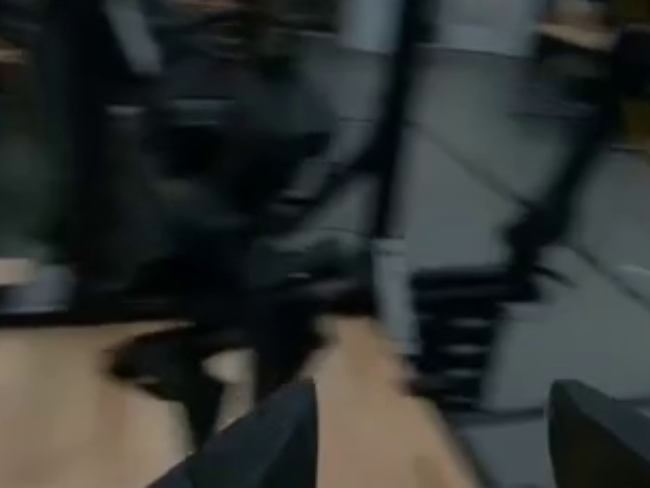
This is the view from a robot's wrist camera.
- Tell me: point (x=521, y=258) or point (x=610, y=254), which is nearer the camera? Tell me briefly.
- Going with point (x=521, y=258).
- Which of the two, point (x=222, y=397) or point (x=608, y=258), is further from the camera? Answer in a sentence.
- Point (x=608, y=258) is further away.
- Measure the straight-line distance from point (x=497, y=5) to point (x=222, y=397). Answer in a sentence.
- I get 601 cm.
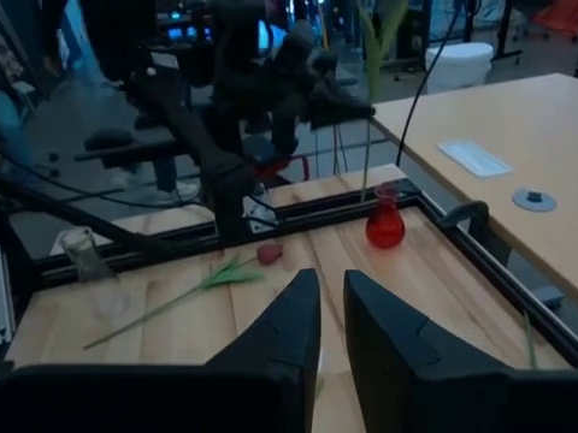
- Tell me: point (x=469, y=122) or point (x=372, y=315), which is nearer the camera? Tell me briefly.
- Going with point (x=372, y=315).
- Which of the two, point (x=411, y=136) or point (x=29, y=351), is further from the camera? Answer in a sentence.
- Point (x=411, y=136) is further away.
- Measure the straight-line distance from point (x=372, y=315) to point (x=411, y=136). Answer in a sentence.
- I get 103 cm.
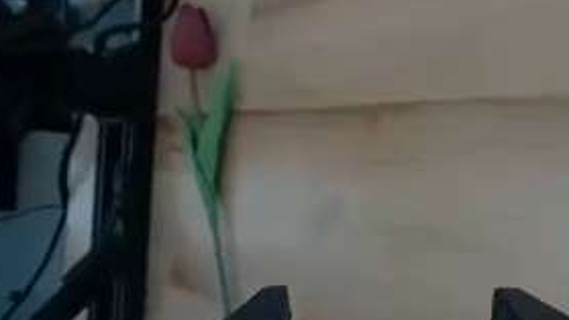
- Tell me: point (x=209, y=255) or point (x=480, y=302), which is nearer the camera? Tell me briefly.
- Going with point (x=480, y=302).
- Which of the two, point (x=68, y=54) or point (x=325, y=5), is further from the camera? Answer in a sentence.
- Point (x=68, y=54) is further away.
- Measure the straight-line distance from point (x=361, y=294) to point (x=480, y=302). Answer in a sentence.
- I get 8 cm.
